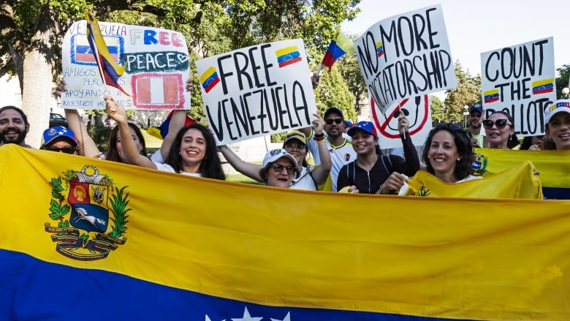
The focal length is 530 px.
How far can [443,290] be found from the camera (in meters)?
3.12

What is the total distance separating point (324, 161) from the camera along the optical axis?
478cm

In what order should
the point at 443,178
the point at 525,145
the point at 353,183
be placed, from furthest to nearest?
1. the point at 525,145
2. the point at 353,183
3. the point at 443,178

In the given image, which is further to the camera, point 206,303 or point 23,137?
point 23,137

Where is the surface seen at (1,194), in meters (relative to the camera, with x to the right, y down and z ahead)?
(-1.93, 0.23, 3.64)

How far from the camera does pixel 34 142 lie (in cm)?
1473

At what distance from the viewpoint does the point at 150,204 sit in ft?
11.5

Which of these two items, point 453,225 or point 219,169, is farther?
point 219,169

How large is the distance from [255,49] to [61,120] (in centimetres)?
3216

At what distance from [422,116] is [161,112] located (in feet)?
156

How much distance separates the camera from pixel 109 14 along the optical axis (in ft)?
68.2

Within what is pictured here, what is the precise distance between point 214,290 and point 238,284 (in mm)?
160

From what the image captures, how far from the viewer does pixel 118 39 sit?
17.3 feet

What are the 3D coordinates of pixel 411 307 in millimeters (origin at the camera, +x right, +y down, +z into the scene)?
(741, 864, 3139)

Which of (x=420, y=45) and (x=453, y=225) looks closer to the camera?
(x=453, y=225)

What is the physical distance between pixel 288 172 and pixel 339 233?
1198 millimetres

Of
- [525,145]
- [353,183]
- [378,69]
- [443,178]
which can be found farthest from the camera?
[525,145]

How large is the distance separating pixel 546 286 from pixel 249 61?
336 cm

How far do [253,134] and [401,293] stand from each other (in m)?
2.51

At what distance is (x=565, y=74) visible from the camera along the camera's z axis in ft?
177

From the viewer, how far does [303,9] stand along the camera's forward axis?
1670cm

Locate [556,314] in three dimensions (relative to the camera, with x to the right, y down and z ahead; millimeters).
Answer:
(1522, 860, 2992)

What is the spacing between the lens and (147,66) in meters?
5.29
